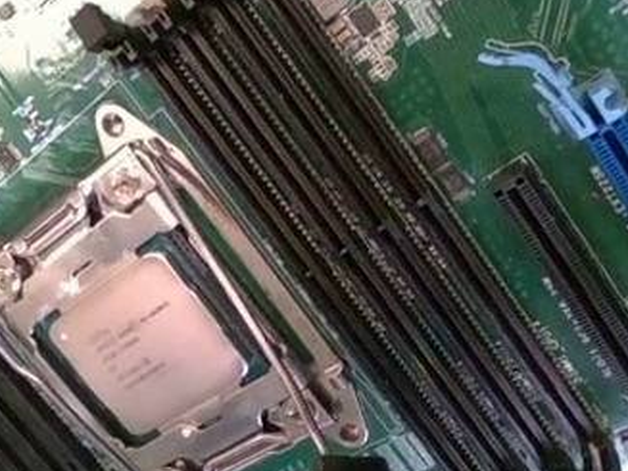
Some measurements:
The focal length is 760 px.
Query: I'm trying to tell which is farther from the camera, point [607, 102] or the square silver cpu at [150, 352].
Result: square silver cpu at [150, 352]
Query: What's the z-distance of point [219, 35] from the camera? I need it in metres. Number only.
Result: 0.163
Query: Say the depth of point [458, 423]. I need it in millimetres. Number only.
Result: 179
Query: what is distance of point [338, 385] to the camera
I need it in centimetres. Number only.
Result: 18.1
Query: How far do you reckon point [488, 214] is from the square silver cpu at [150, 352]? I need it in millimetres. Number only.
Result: 88
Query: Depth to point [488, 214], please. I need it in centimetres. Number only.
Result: 16.5
